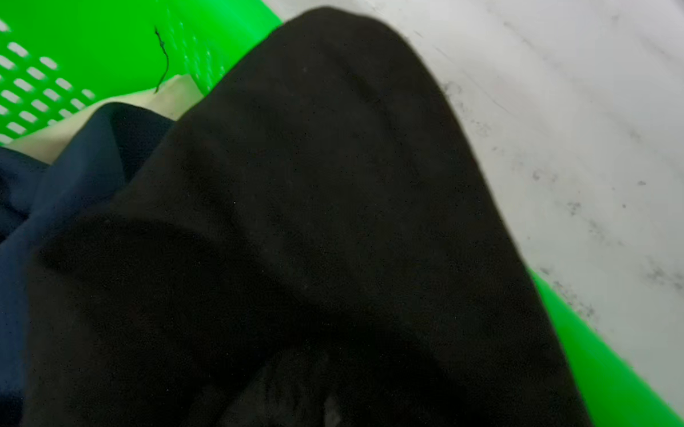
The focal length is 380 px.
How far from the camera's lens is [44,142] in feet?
0.470

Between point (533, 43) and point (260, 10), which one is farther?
point (533, 43)

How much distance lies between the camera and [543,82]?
0.198m

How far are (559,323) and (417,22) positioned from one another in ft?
0.529

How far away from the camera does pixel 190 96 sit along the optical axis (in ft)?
0.493

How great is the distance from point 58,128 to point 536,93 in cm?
21.9

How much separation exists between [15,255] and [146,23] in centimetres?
9.7

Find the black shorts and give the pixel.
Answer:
(306, 231)

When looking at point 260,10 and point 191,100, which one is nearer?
point 260,10

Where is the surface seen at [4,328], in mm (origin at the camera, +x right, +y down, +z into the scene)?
(-85, 27, 89)

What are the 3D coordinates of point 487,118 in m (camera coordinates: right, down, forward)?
(0.071, -0.044, 0.196)

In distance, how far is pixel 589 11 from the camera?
0.662 feet

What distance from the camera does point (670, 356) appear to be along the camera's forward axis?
18.3 cm

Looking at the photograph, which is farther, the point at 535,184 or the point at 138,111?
the point at 535,184

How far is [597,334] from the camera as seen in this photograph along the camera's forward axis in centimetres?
18.5

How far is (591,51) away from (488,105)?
5.6 cm

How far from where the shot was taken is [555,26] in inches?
7.92

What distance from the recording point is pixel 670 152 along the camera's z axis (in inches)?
7.61
